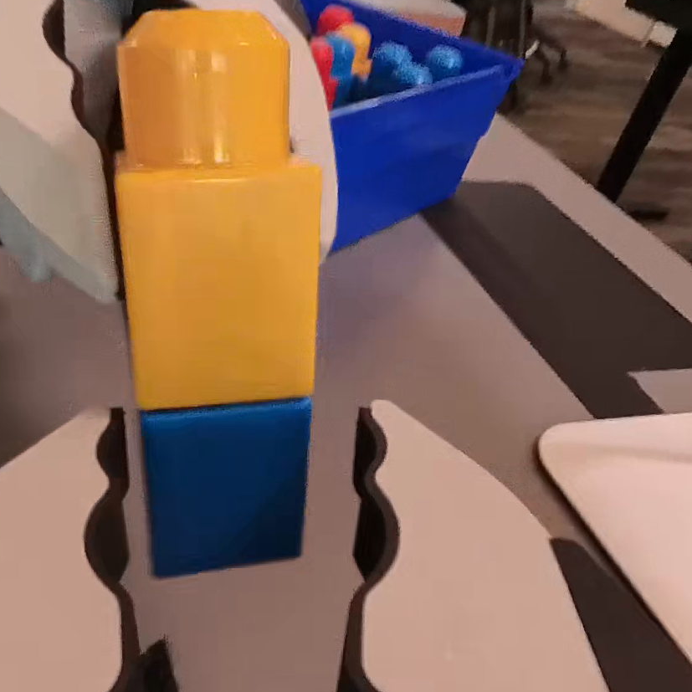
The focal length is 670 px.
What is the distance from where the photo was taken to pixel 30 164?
0.116 metres

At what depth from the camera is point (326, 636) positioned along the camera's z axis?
0.768 ft

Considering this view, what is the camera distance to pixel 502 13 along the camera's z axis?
3.313 metres

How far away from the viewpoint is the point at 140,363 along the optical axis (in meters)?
0.111

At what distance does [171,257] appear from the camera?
0.106 meters

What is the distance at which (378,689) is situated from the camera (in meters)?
0.068

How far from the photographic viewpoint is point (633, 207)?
280.6 cm
